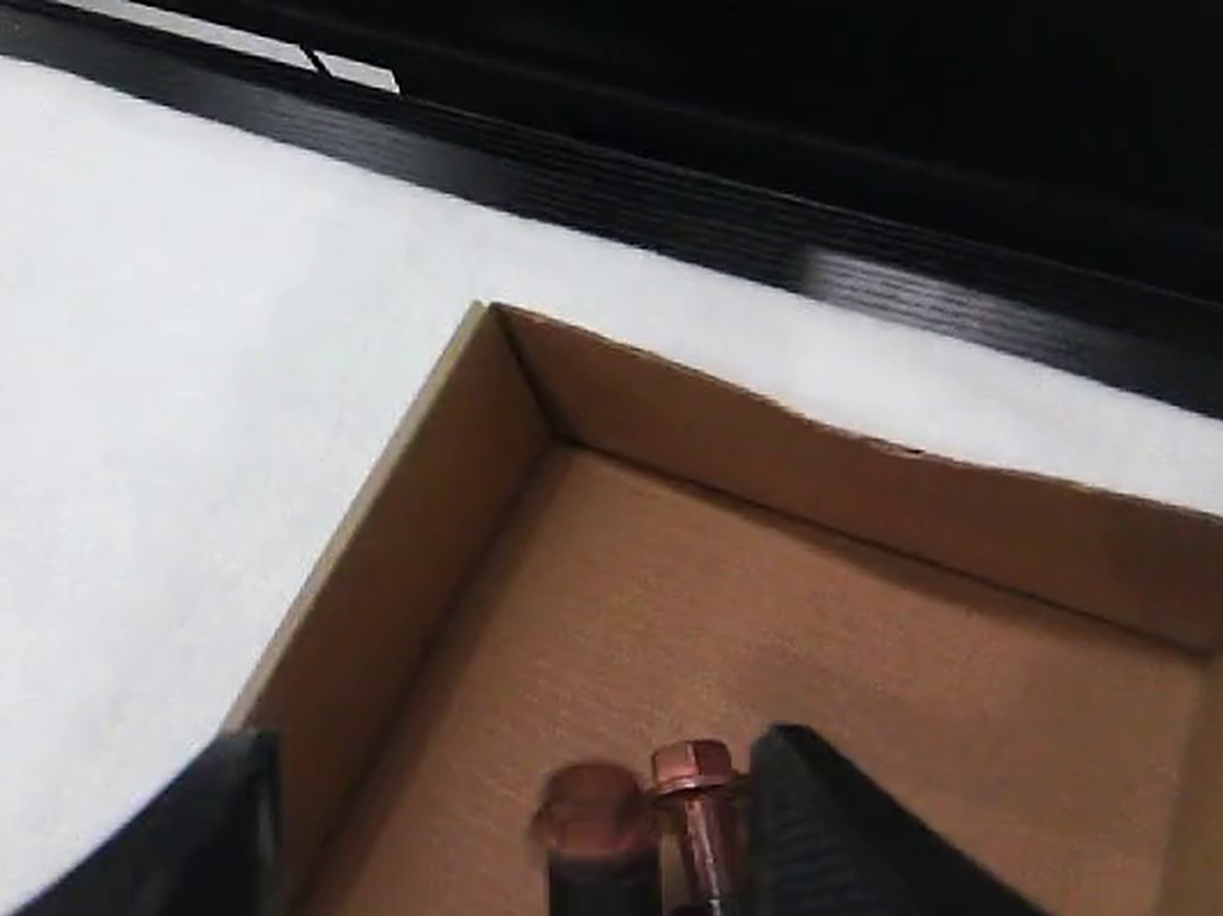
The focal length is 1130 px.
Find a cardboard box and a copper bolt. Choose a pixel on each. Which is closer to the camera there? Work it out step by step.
Cardboard box: at (601, 554), depth ≈ 24.2 cm
Copper bolt: at (698, 778), depth ≈ 19.6 cm
Comparison: 19.6 < 24.2
Closer to the camera: copper bolt
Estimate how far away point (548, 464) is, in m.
0.253
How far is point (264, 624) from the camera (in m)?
0.255
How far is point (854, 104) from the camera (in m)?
0.281
